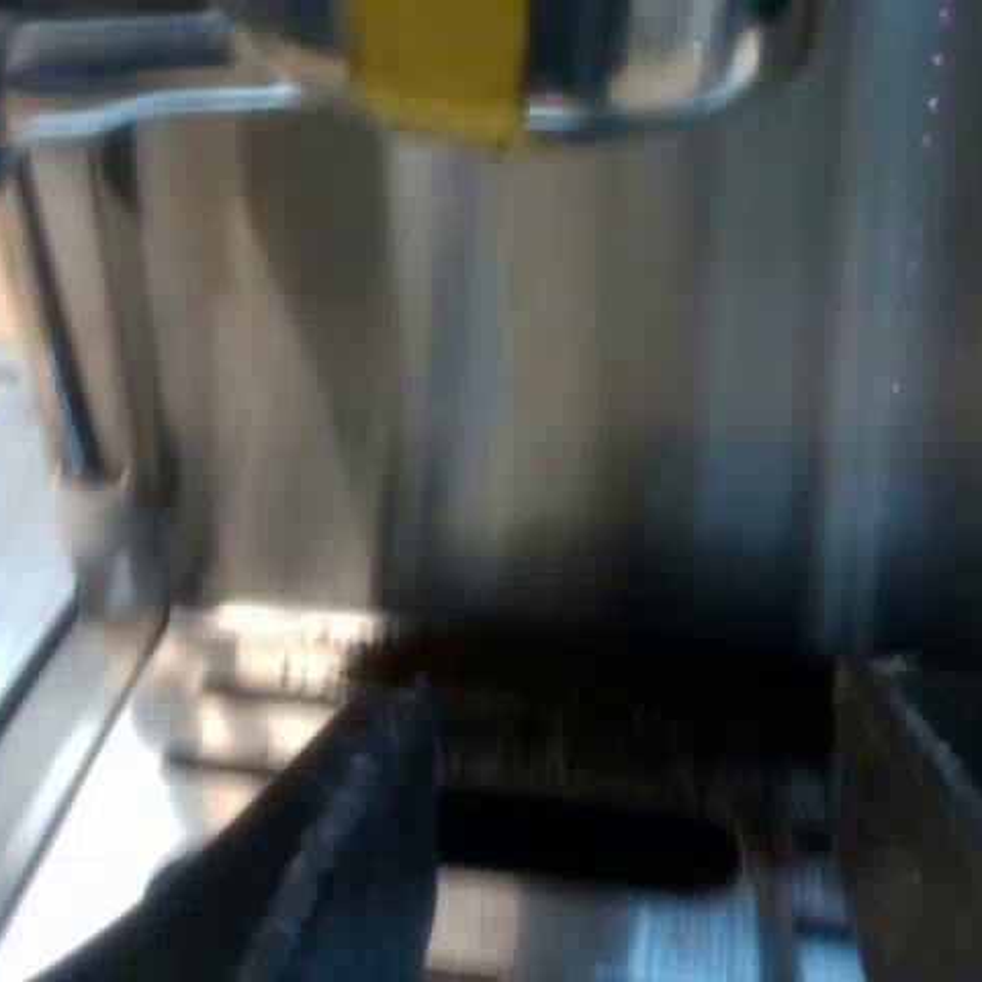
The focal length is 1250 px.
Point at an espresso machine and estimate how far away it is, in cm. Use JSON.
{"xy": [715, 397], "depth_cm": 21.7}
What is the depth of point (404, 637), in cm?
24.4
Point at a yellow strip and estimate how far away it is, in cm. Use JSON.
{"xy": [438, 66], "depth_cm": 10.1}
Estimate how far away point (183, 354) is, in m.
0.221
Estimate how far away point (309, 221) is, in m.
0.207
